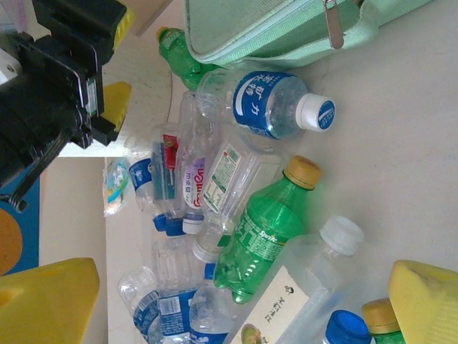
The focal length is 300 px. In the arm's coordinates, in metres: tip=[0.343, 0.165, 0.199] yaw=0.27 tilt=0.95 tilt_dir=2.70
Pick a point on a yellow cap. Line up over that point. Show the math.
Yellow cap: at (303, 173)
Where the gripper would land: (424, 228)
Error right in the image ≈ -0.077 m
Error up in the image ≈ 0.044 m
Image right, in the arm's axes = (cos(yaw), sin(yaw)) = (cos(0.27), sin(0.27)) = (0.964, 0.267)
Image up, in the arm's axes = (-sin(yaw), cos(yaw)) = (-0.267, 0.964)
Move = error right * image right + error up * image up = -0.077 * (0.964, 0.267) + 0.044 * (-0.267, 0.964) = (-0.086, 0.022) m
Goal = tip + move = (0.343, 0.165) + (-0.086, 0.022) = (0.257, 0.187) m
Length of the move = sqrt((-0.086)^2 + 0.022^2) = 0.089 m
Lined up already (within 0.02 m)? 0.089 >= 0.02, so no
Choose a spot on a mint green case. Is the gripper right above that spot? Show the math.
Mint green case: at (273, 27)
Where the gripper would land: (424, 228)
Error right in the image ≈ -0.074 m
Error up in the image ≈ 0.156 m
Image right, in the arm's axes = (cos(yaw), sin(yaw)) = (cos(0.27), sin(0.27)) = (0.964, 0.267)
Image up, in the arm's axes = (-sin(yaw), cos(yaw)) = (-0.267, 0.964)
Move = error right * image right + error up * image up = -0.074 * (0.964, 0.267) + 0.156 * (-0.267, 0.964) = (-0.113, 0.131) m
Goal = tip + move = (0.343, 0.165) + (-0.113, 0.131) = (0.230, 0.296) m
Length of the move = sqrt((-0.113)^2 + 0.131^2) = 0.173 m
Lined up (within 0.02 m)? 0.173 >= 0.02, so no
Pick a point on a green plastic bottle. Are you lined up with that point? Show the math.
Green plastic bottle: at (273, 218)
Where the gripper would land: (424, 228)
Error right in the image ≈ -0.103 m
Error up in the image ≈ 0.005 m
Image right, in the arm's axes = (cos(yaw), sin(yaw)) = (cos(0.27), sin(0.27)) = (0.964, 0.267)
Image up, in the arm's axes = (-sin(yaw), cos(yaw)) = (-0.267, 0.964)
Move = error right * image right + error up * image up = -0.103 * (0.964, 0.267) + 0.005 * (-0.267, 0.964) = (-0.101, -0.023) m
Goal = tip + move = (0.343, 0.165) + (-0.101, -0.023) = (0.242, 0.142) m
Length of the move = sqrt((-0.101)^2 + (-0.023)^2) = 0.104 m
Lined up (within 0.02 m)? 0.104 >= 0.02, so no
